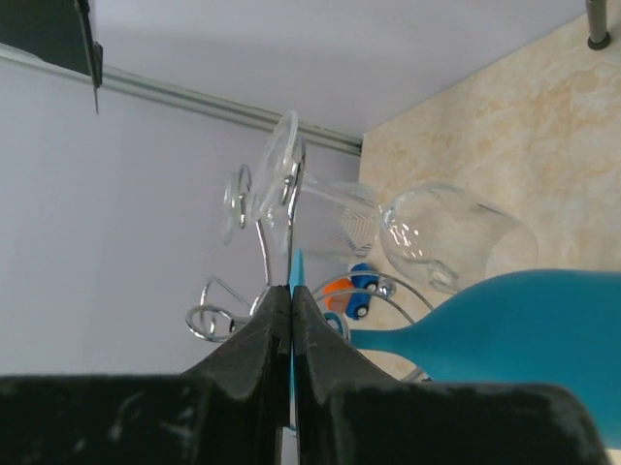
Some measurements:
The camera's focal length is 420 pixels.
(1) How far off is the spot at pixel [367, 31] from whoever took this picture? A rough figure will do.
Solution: about 55 cm
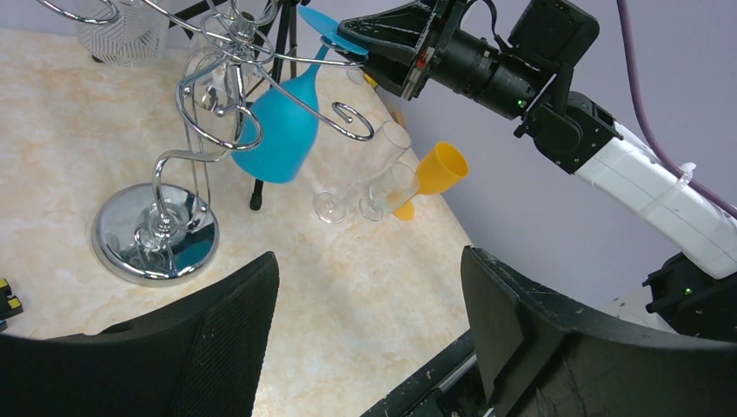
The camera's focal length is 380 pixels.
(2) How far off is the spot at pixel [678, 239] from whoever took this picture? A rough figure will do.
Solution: about 38 cm
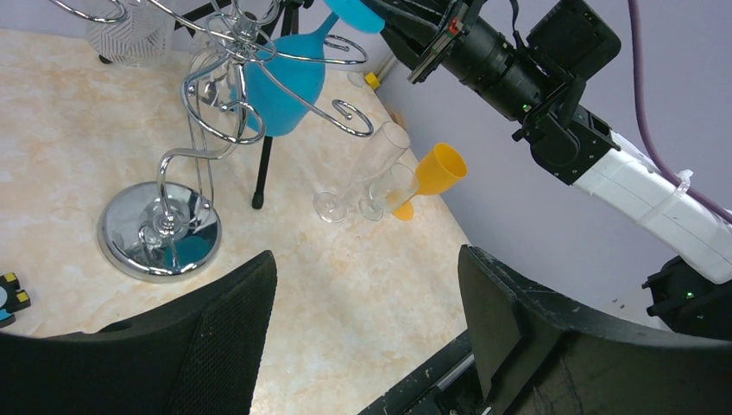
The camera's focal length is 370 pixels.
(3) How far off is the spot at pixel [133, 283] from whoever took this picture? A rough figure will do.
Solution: about 45 cm
